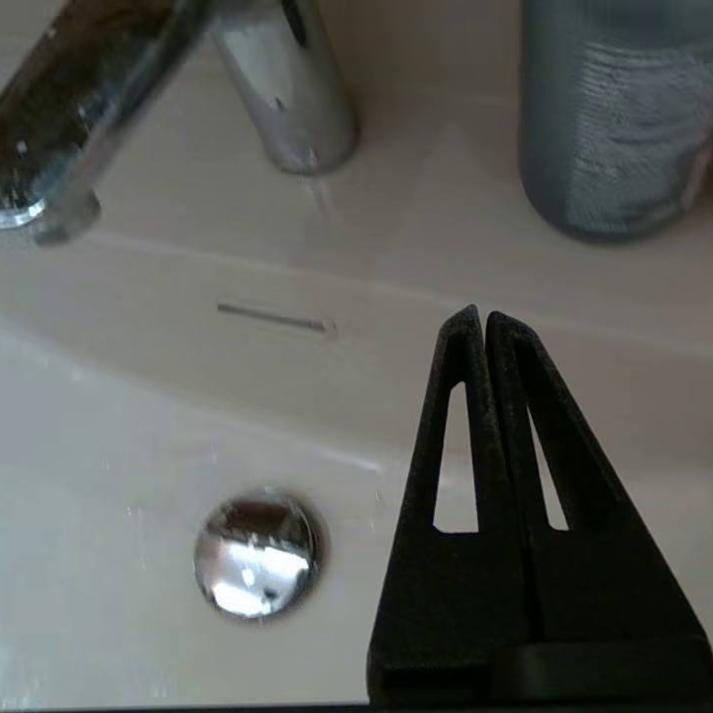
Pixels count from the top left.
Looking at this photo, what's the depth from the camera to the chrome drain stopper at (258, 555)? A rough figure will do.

about 0.34m

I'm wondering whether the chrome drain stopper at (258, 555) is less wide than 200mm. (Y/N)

Y

